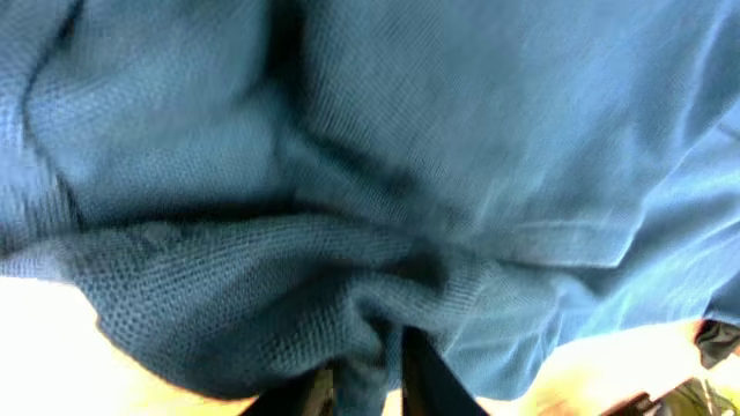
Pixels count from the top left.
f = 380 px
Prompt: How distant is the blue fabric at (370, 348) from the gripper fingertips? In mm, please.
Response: 2 mm

